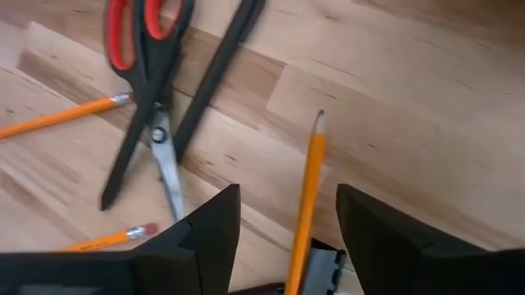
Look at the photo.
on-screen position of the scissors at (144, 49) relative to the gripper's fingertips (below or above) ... above
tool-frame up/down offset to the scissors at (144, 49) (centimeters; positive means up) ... 5.6
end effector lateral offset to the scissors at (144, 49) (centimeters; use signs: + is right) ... -9.1
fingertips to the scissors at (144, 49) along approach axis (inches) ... 3.5
